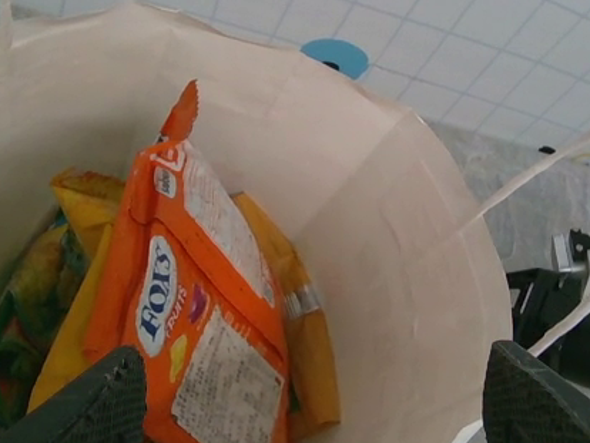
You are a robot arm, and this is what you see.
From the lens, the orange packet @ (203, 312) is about 22.0 cm away.
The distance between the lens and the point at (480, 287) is 21.6 cm.
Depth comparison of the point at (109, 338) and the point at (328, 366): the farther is the point at (328, 366).
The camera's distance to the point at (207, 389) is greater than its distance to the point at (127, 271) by 2.9 cm.
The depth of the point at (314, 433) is 28.5 cm.
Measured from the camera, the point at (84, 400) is 7.5 cm away.
